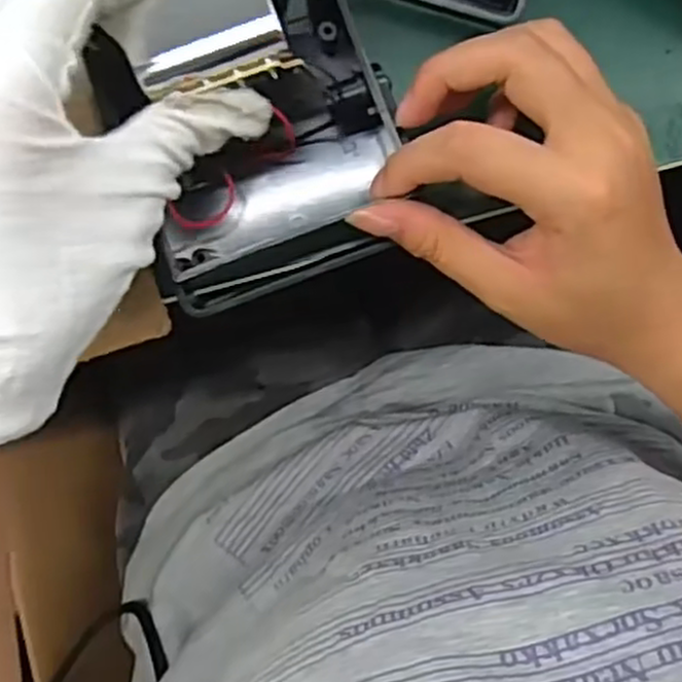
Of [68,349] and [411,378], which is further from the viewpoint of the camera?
[411,378]

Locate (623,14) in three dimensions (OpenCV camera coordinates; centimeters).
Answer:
(11.2, -12.9, 28.9)

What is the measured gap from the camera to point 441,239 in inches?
10.01

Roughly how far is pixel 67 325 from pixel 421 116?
12.3 cm

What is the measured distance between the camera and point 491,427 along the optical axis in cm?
38.3

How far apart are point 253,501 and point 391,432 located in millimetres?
80

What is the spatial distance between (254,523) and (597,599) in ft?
0.731

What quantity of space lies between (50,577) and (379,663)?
0.365m

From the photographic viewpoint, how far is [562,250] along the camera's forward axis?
0.784ft

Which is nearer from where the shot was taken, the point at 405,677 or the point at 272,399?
the point at 405,677

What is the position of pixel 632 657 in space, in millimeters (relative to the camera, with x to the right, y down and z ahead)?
(85, 92, 227)

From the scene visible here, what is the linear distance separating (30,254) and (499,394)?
0.278 meters

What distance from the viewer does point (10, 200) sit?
0.662ft

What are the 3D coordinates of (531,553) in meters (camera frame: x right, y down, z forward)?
(0.067, 0.073, 0.272)

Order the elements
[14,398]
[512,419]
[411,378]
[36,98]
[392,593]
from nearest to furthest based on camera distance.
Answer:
[36,98], [14,398], [392,593], [512,419], [411,378]

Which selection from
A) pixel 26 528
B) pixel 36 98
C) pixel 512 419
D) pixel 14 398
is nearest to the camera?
pixel 36 98

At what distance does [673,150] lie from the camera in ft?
0.952

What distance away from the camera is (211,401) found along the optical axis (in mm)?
480

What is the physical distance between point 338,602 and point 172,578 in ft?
0.541

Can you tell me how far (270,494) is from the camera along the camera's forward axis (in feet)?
1.383

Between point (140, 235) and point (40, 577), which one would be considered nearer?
point (140, 235)

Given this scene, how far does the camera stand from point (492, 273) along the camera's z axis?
25.6 centimetres

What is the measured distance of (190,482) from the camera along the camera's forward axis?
47.4 cm
